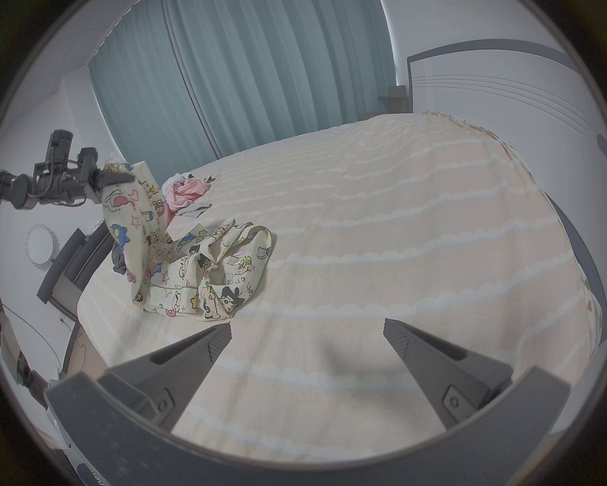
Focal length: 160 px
Range to the surface at (248, 308)? Report lengths in mm.
215 mm
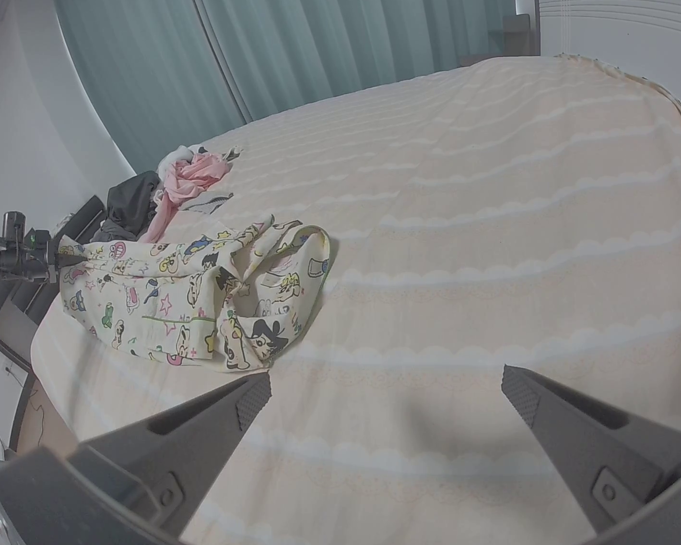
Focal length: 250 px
Range to the surface at (351, 468)? Report lengths in mm.
151 mm
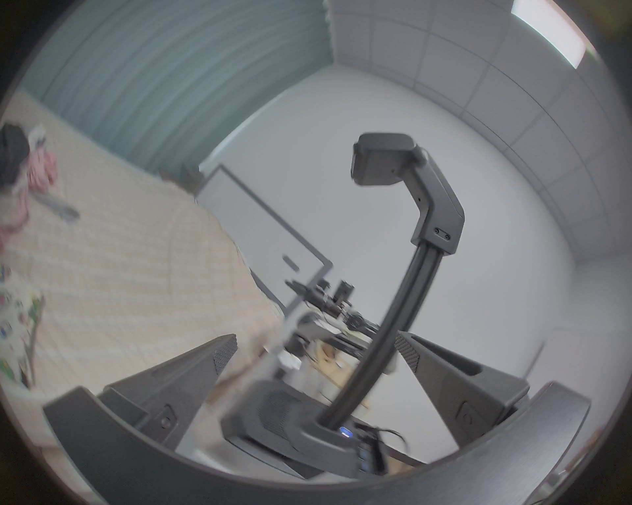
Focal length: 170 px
Range to the surface at (370, 109)? Report lengths in mm.
1263 mm
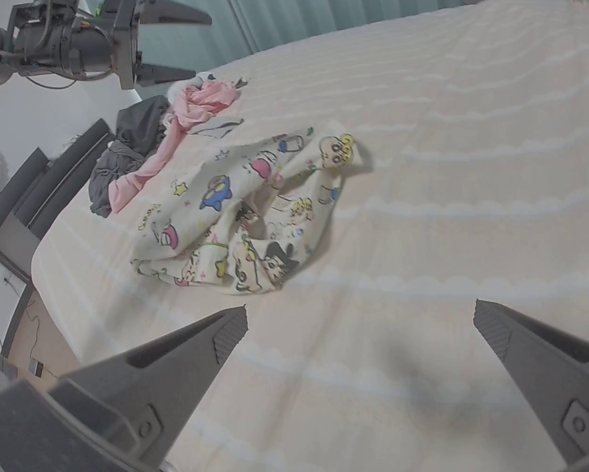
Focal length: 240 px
Range to the surface at (447, 165)? Report lengths in mm.
221 mm
